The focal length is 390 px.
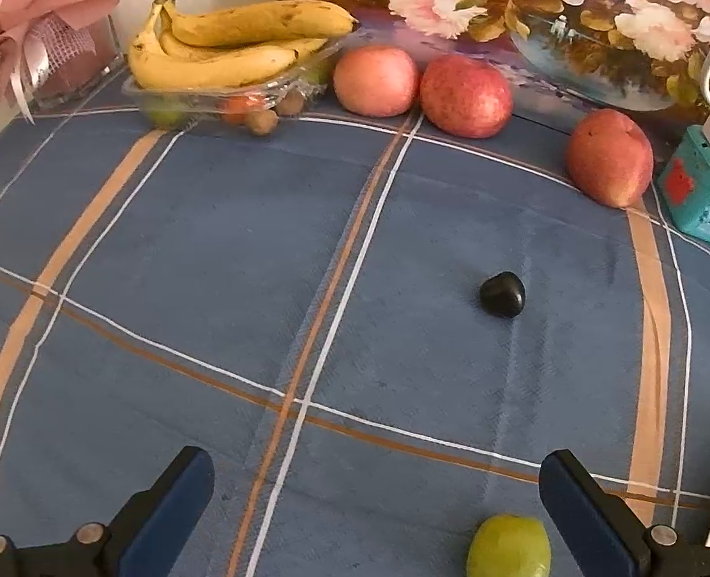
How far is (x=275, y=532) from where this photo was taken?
0.161 m

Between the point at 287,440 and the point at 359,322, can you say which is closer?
the point at 287,440

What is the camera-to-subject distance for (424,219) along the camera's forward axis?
0.256 meters

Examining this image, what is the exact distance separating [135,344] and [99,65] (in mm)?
483

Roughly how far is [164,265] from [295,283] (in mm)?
94

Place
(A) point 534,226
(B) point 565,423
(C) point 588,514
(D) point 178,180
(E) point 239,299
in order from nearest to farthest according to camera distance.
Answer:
1. (C) point 588,514
2. (B) point 565,423
3. (E) point 239,299
4. (A) point 534,226
5. (D) point 178,180

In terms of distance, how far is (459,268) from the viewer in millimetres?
236

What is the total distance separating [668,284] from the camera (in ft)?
0.753

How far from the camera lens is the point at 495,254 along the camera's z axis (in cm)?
24.2

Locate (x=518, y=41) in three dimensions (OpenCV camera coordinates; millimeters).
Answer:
(142, -228, 281)

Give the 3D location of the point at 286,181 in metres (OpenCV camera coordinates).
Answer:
(-0.050, -0.078, 0.277)

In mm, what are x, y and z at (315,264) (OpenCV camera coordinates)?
(-24, -15, 239)

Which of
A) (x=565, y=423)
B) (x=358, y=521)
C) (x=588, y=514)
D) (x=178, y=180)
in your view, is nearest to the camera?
(x=588, y=514)

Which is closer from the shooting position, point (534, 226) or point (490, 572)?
point (490, 572)

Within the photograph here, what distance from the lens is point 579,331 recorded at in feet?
0.697

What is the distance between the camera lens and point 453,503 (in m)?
0.167

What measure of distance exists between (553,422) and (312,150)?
254 mm

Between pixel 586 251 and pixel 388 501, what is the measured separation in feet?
0.692

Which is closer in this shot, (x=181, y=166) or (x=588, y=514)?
(x=588, y=514)

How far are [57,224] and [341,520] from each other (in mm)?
326

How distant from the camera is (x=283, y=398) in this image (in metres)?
0.197

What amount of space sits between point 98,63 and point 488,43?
515mm

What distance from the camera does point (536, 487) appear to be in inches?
6.65
